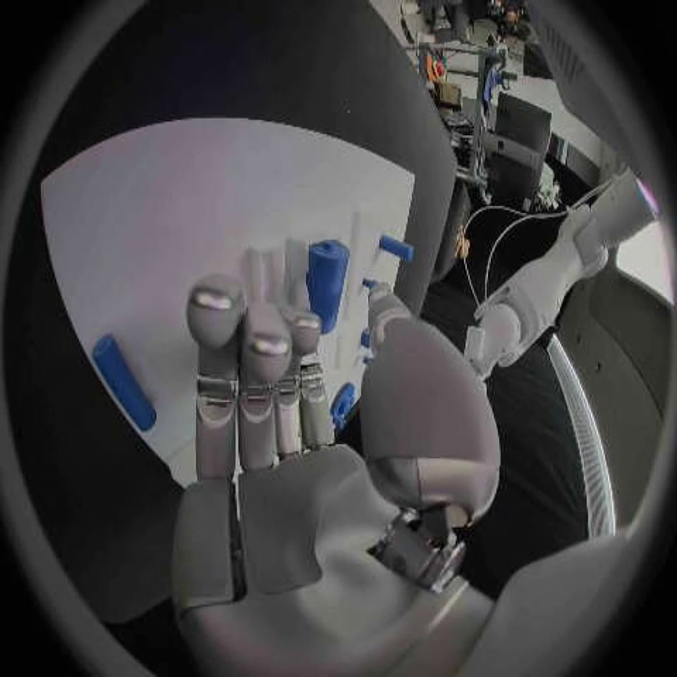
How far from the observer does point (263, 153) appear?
9.0cm

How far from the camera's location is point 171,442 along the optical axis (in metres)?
0.108

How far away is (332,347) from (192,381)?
6.54 inches

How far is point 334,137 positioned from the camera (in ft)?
0.399

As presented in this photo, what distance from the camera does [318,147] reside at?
4.53 inches

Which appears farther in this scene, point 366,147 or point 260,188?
point 366,147

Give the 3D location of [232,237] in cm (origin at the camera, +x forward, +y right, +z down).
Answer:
(10.0, -6.1, -4.9)

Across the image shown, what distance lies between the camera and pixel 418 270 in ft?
1.459

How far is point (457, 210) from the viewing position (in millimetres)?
1065

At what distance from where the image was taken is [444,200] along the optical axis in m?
0.443

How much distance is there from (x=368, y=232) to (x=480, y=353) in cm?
26.1

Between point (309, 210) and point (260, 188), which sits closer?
point (260, 188)

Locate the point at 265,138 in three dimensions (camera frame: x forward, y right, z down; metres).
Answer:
(0.087, -0.041, -0.097)

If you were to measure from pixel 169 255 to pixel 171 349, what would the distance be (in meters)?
0.046

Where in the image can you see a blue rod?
[123, 381]

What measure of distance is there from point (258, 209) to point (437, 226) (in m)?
0.539

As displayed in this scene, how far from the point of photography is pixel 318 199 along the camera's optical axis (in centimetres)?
13.6

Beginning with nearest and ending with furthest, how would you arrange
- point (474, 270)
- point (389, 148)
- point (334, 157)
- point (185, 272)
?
point (185, 272) → point (334, 157) → point (389, 148) → point (474, 270)
